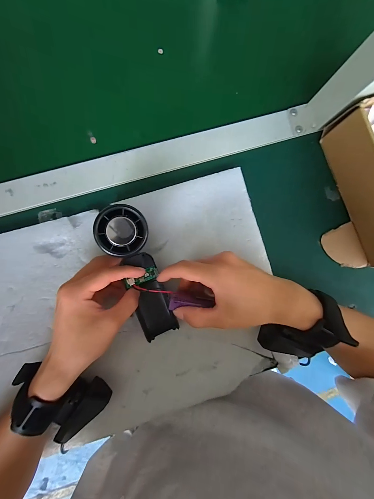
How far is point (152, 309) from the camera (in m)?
0.247
